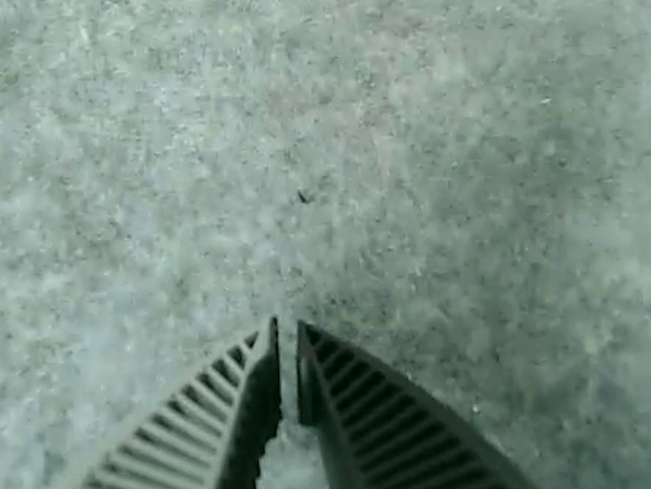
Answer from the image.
spatial distance the surface at (359, 292) to the surface at (629, 423) (centimeters) ... 6
nearer to lens (the surface at (359, 292) / the surface at (264, 350)) ... surface at (264, 350)
Distance (the surface at (44, 85), the surface at (264, 350)) (centimeters) ... 8
